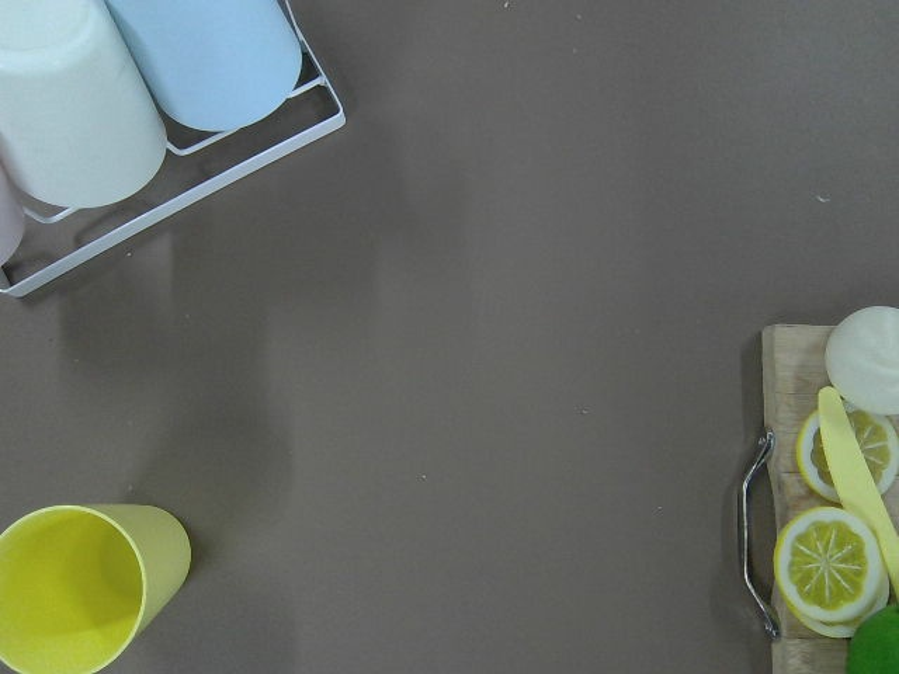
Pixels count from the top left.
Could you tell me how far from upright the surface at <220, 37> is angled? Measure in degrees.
22

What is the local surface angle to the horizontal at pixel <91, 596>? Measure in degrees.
71

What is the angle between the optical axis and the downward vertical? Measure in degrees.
8

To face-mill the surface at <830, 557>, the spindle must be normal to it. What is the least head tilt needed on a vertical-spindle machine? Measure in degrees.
0

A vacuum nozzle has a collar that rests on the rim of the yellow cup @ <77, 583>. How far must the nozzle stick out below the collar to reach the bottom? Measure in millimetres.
79

